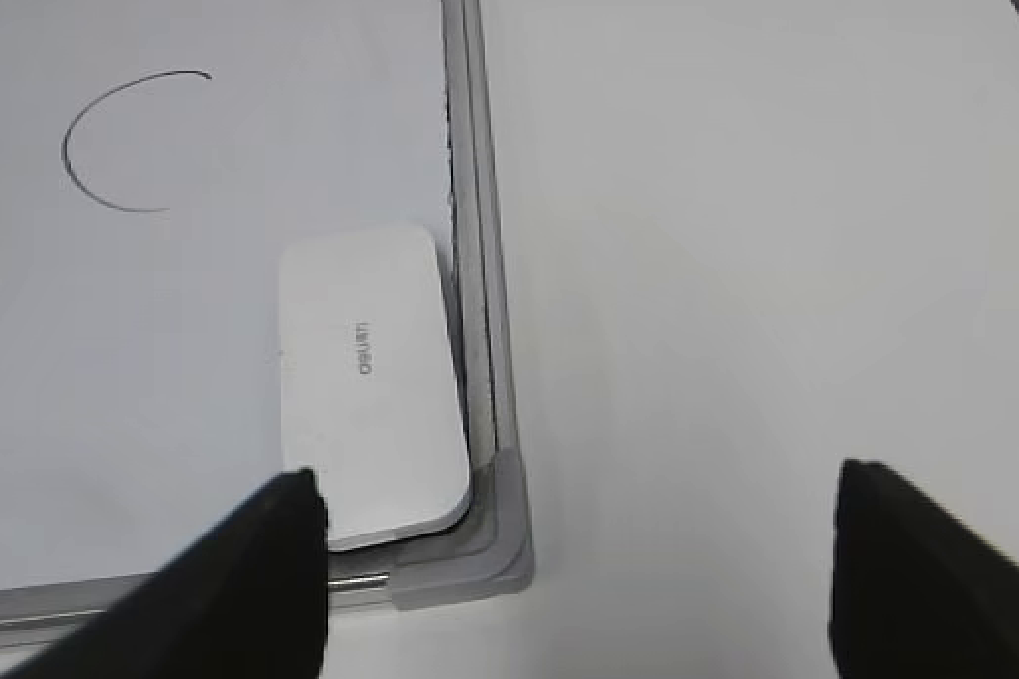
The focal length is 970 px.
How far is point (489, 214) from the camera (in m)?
0.39
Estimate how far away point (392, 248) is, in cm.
35.7
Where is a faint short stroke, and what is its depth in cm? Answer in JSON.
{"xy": [70, 167], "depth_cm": 42.1}
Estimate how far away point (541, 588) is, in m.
0.30
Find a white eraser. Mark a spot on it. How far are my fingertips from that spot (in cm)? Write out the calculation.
Where the fingertips would meet: pixel (577, 533), depth ≈ 12.1 cm
White eraser: pixel (372, 414), depth ≈ 31.0 cm
Ahead = object depth − fingertip depth = 31.0 − 12.1 = 18.9 cm
Right of the fingertips ≈ -6.7 cm
Down from the fingertips ≈ 0.2 cm
Total distance = √(ahead² + right² + down²) = √(18.9² + (-6.7)² + 0.2²) = 20.1 cm
